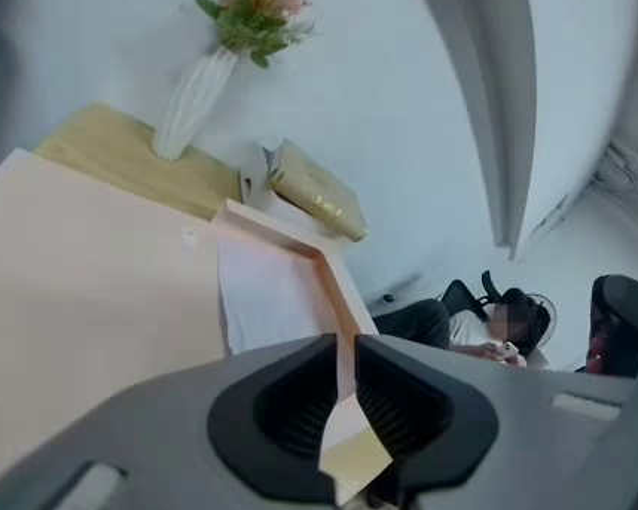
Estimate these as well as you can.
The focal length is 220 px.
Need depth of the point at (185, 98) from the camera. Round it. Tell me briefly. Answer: 11 inches from the camera.
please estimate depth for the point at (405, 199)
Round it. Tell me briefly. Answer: Roughly 34 inches.
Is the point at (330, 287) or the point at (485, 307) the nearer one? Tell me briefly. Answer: The closer one is the point at (330, 287).
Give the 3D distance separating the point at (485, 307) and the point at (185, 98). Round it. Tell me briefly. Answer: 65 inches
